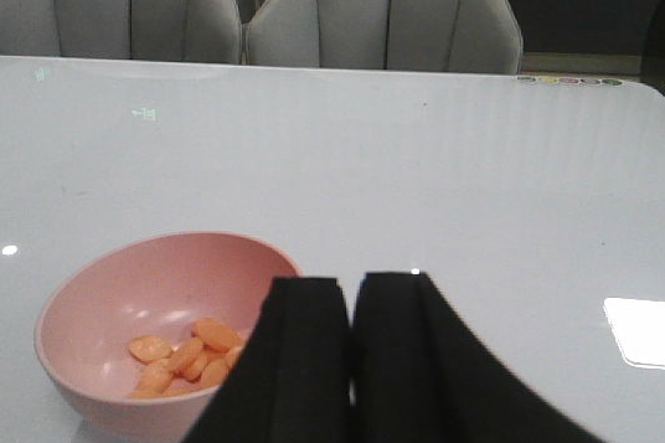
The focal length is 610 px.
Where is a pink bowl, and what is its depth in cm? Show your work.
Pixel: (154, 286)
Edges: (83, 416), (212, 232)
Size in the image = sqrt((212 - 83)^2 + (416 - 232)^2) = 225 px
Actual size ≈ 12.6 cm
Distance from the camera = focal length * actual size / size in the image = 610 * 12.6 / 225 = 34.2 cm
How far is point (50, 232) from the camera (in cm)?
48.7
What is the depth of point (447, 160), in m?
0.61
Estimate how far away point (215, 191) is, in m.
0.55
